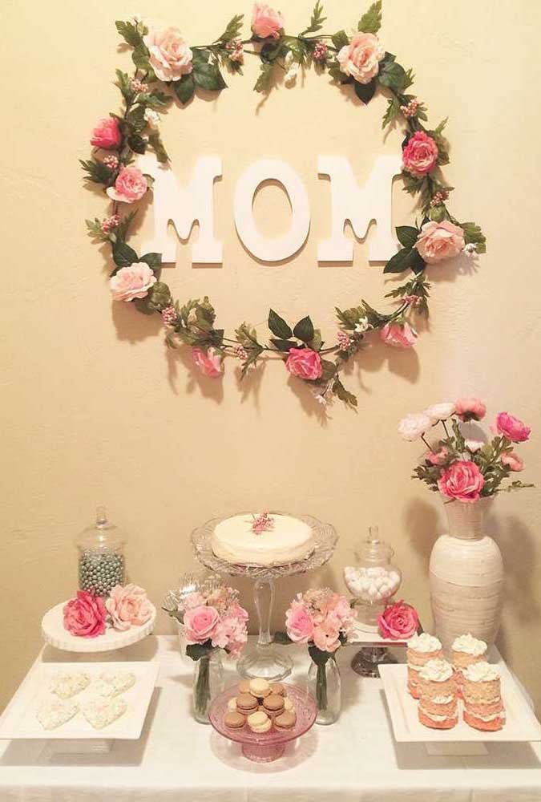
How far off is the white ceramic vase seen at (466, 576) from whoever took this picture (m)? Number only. 2.29
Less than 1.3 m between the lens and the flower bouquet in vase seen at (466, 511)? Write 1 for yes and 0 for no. 0
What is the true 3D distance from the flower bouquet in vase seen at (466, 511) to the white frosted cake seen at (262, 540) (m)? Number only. 0.43
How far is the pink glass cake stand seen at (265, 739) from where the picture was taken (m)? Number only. 2.04
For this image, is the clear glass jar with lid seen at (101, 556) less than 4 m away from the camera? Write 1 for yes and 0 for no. 1
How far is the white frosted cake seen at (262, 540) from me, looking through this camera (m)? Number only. 2.23
